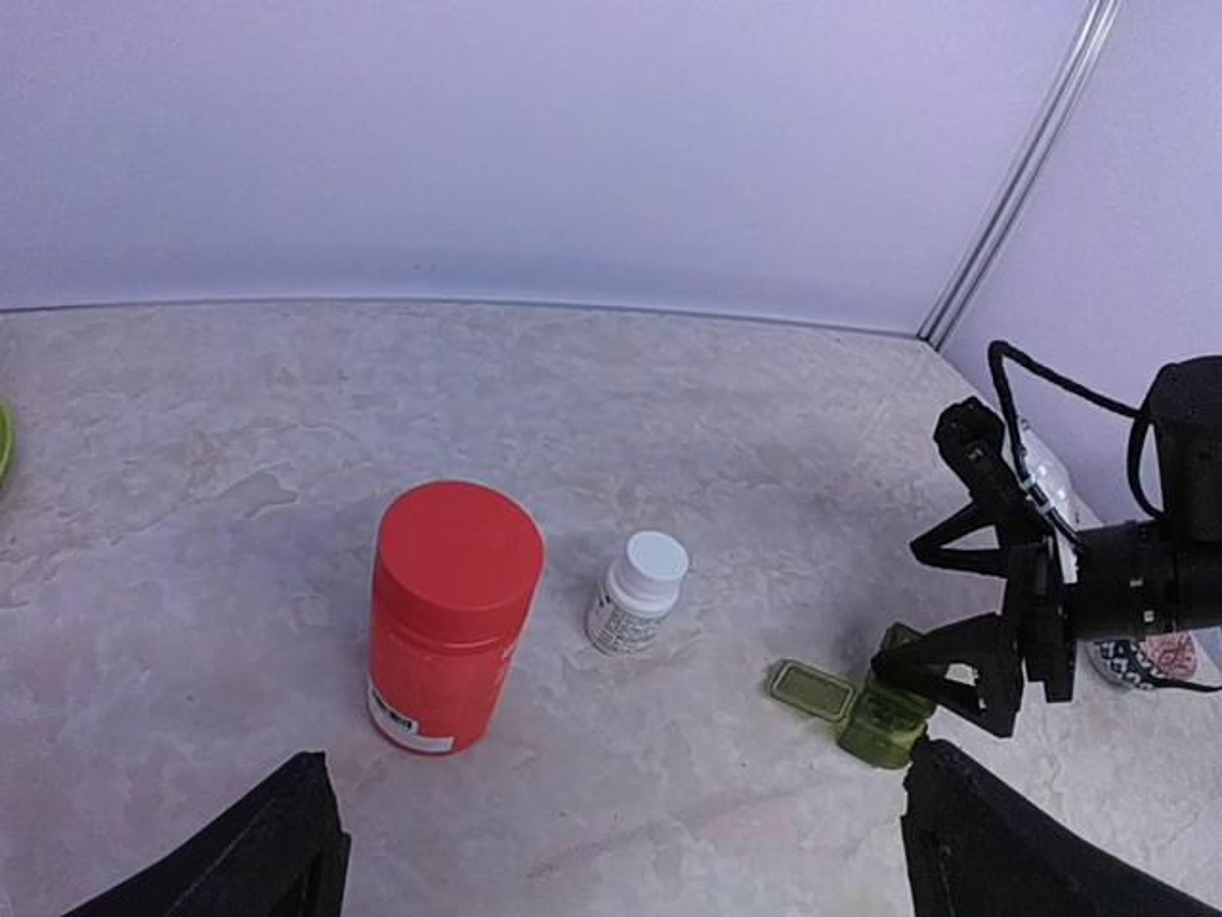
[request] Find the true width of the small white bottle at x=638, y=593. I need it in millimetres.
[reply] Approx. 30 millimetres.
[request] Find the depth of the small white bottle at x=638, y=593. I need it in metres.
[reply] Approx. 0.287 metres.
